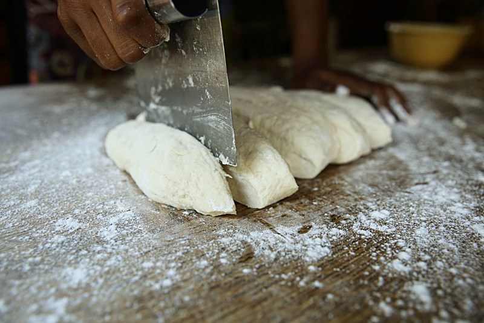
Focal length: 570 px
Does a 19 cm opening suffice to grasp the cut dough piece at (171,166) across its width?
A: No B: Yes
B

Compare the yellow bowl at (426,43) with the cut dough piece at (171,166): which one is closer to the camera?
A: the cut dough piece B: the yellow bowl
A

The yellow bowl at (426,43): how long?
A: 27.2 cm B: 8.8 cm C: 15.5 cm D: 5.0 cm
C

